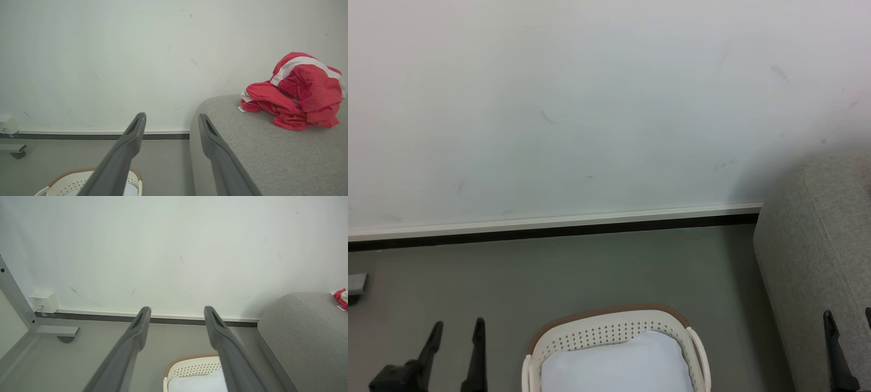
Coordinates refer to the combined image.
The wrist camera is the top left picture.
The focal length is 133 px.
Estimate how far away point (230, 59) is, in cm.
54.7
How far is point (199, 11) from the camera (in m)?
0.47
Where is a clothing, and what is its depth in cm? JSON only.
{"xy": [296, 92], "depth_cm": 28.7}
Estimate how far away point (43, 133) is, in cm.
75.0
